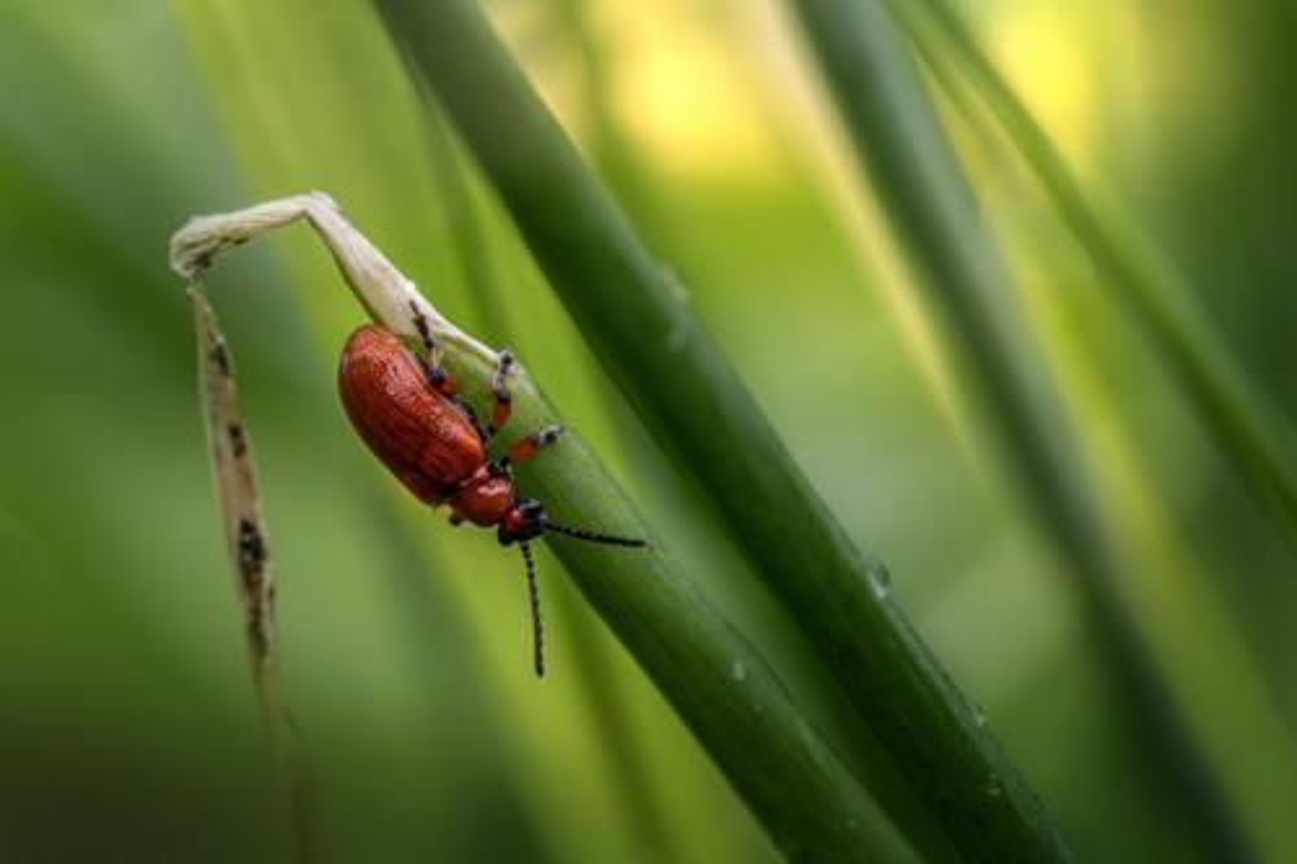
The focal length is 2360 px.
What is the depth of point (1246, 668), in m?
0.074
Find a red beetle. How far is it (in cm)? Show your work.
Position in the image: (447, 442)
Edge pixels: (351, 336), (543, 673)
Size in the image = √((543 - 351)² + (673 - 336)²) = 388 px
Physical size ≈ 1.1 cm
Distance from the camera = focal length · physical size / size in the image = 2360 · 1.1 / 388 = 6.7 cm
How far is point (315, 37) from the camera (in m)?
0.071
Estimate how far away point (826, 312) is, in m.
0.086
